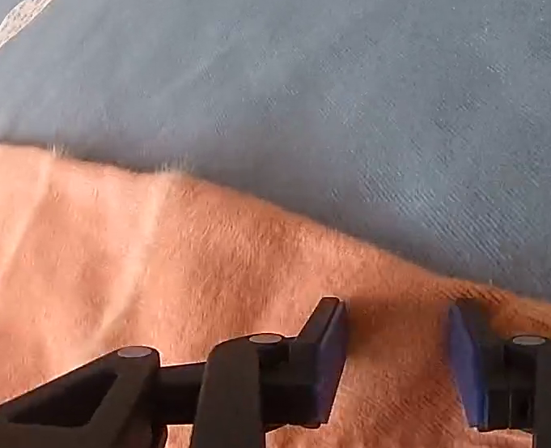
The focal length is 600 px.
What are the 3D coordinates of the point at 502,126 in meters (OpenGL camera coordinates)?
(0.064, 0.028, -0.161)

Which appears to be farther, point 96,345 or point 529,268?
point 96,345

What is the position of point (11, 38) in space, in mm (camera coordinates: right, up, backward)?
(-196, 125, -391)

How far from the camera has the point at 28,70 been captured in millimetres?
343

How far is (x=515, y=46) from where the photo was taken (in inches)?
6.78

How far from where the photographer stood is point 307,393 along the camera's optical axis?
3.81 inches

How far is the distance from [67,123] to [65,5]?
0.419 ft

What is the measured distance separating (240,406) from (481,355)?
0.043 meters

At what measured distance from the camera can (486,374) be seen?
93mm

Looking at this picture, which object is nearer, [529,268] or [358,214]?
[529,268]

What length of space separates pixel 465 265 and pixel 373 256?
0.025m

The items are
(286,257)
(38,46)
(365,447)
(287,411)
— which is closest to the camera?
(287,411)

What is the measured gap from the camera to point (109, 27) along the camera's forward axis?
1.021 feet

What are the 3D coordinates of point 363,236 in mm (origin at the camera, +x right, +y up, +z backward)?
(25, -3, -168)

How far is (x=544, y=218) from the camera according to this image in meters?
0.143

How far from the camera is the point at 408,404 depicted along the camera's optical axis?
12.8cm

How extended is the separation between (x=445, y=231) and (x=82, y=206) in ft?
0.506

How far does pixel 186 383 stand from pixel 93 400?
1.6 cm

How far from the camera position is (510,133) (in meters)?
0.159

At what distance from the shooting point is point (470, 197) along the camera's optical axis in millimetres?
157

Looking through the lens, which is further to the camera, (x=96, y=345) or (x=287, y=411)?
(x=96, y=345)

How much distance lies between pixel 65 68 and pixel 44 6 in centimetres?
10.7

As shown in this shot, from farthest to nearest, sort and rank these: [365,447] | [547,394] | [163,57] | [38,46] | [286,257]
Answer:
1. [38,46]
2. [163,57]
3. [286,257]
4. [365,447]
5. [547,394]
